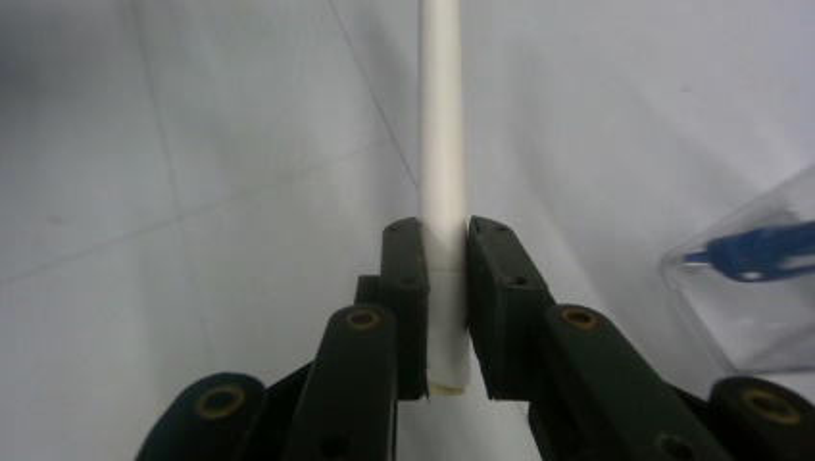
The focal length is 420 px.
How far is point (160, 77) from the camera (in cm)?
18.8
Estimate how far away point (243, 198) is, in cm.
16.5
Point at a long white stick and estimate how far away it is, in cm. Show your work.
Pixel: (443, 145)
Opposite edges: (419, 198), (465, 197)
Apparent span = √((465 - 419)² + (198 - 197)²) = 46 px
Actual span ≈ 1.0 cm
Depth = focal length · actual span / apparent span = 420 · 1.0 / 46 = 9.1 cm
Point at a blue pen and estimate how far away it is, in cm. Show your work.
Pixel: (750, 252)
Opposite edges: (747, 232), (753, 281)
Apparent span = √((753 - 747)² + (281 - 232)²) = 49 px
Actual span ≈ 1.5 cm
Depth = focal length · actual span / apparent span = 420 · 1.5 / 49 = 12.9 cm
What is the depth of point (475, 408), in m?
0.14
